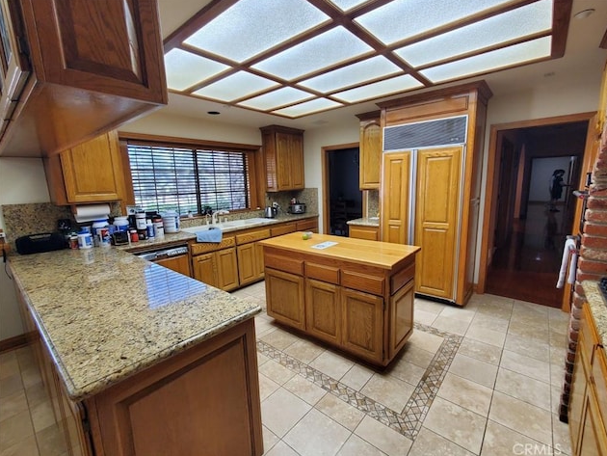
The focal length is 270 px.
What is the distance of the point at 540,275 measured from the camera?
3972mm

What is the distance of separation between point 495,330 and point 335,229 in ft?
12.2

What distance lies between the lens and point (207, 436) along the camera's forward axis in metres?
1.12

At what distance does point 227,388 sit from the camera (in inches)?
46.1

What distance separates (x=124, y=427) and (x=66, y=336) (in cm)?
39

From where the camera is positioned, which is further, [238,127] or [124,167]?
[238,127]

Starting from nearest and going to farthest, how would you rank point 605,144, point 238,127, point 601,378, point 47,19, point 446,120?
point 47,19, point 601,378, point 605,144, point 446,120, point 238,127

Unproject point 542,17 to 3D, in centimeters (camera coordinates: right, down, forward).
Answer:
(143, -126, 162)

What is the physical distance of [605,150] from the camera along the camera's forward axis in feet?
4.37

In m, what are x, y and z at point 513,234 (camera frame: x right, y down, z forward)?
(5.06, 0.16, 6.55)

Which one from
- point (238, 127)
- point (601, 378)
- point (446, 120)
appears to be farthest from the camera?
point (238, 127)

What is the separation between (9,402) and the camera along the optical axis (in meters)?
2.00

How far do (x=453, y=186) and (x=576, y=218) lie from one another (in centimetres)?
120

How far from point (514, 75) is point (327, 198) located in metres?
2.98

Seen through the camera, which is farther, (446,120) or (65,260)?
(446,120)

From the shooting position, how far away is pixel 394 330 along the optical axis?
2089 mm

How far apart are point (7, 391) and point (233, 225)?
2.71 m

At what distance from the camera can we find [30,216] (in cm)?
259

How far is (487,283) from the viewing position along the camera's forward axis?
372cm

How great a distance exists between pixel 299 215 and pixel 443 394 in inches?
137

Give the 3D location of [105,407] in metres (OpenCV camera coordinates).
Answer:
(-0.59, 0.53, 0.82)

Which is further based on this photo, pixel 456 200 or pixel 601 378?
pixel 456 200

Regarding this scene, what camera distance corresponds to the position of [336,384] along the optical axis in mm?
2024
